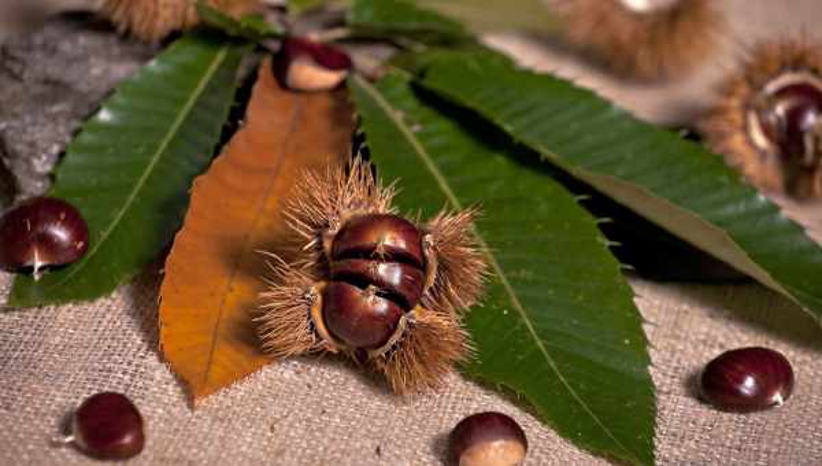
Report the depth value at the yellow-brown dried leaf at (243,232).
~21.7 inches.
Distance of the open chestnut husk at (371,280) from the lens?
~19.3 inches.
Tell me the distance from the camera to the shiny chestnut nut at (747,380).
~21.0 inches.
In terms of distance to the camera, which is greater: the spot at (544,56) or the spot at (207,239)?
The spot at (544,56).
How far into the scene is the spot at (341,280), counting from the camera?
~19.6 inches.
